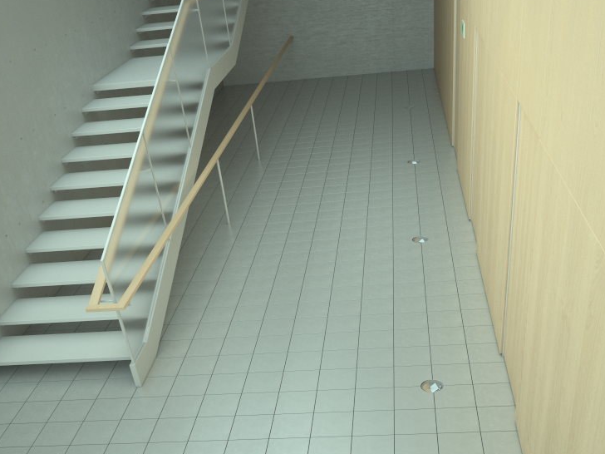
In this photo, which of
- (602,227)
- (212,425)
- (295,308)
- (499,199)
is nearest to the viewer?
(602,227)

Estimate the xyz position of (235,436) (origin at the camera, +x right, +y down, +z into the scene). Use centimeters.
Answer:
(-53, 158, 533)

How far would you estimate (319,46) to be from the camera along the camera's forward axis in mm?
17275

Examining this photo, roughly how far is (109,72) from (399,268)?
528cm

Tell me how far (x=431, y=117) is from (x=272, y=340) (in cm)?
773

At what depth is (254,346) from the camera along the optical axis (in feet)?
21.7

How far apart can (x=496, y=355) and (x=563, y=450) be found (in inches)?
101

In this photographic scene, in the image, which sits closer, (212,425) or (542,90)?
(542,90)

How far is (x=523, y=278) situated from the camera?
5.01m

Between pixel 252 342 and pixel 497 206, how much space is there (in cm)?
250

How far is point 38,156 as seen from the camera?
8.39 metres

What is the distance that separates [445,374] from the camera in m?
5.82

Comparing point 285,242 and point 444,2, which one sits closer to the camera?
point 285,242

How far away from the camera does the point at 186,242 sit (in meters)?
9.24

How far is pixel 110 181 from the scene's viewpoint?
8475 millimetres

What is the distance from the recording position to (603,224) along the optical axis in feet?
9.65

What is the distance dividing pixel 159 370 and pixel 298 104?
31.9ft

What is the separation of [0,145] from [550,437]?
6102mm

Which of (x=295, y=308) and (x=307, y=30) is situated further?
(x=307, y=30)

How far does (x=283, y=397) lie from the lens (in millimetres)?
5768

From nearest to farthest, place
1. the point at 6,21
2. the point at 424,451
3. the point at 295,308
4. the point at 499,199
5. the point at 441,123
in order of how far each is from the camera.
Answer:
the point at 424,451, the point at 499,199, the point at 295,308, the point at 6,21, the point at 441,123

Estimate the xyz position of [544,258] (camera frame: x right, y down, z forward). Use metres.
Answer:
(1.39, 0.17, 4.14)

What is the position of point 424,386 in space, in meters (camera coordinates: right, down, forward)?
(1.00, 1.26, 5.70)
